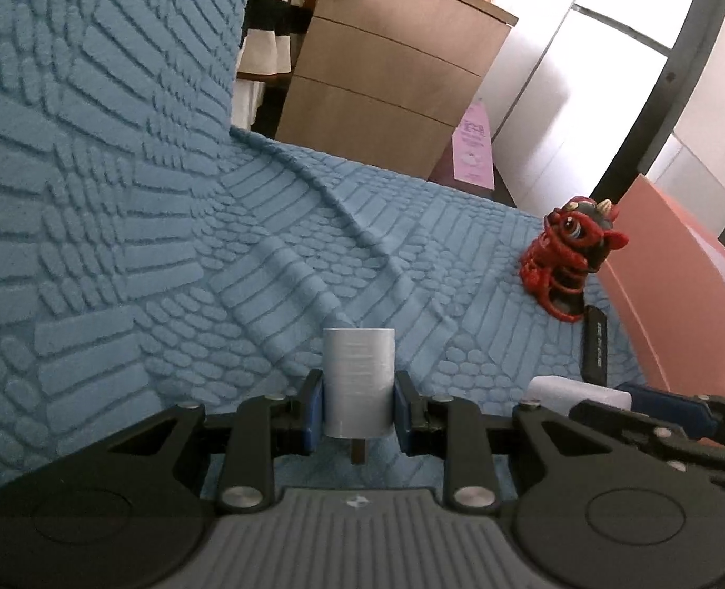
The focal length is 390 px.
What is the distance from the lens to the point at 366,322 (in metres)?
0.22

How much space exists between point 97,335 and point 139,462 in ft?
0.27

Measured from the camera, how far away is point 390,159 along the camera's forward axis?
94.1 cm

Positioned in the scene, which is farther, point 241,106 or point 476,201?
point 241,106

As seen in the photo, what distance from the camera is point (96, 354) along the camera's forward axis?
0.392ft

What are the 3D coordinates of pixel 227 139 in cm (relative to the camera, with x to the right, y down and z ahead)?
(-10.6, -12.2, 28.1)

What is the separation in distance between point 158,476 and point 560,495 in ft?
0.24

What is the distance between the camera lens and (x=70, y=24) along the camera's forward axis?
0.07 metres

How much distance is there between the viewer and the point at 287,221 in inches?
10.15

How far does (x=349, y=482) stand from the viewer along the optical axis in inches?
6.28

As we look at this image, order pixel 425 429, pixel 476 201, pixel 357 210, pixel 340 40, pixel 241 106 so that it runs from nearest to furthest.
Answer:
pixel 425 429 < pixel 357 210 < pixel 476 201 < pixel 241 106 < pixel 340 40

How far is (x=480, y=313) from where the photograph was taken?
26.0 cm

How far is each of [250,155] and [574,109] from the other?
1.04m

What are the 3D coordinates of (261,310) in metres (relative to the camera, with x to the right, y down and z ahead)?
(-0.054, 0.009, 0.206)

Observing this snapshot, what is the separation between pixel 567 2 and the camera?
2.979ft

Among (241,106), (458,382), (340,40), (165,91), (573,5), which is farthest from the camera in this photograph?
(573,5)

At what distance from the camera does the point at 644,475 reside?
0.183 ft

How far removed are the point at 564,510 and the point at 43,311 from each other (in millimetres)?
141

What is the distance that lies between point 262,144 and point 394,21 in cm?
60.0

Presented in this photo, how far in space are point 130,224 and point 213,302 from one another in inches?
2.53

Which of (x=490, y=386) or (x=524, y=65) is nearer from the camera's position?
(x=490, y=386)

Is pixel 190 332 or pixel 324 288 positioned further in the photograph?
pixel 324 288

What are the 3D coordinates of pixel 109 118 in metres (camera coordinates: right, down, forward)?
(-0.096, -0.067, 0.117)
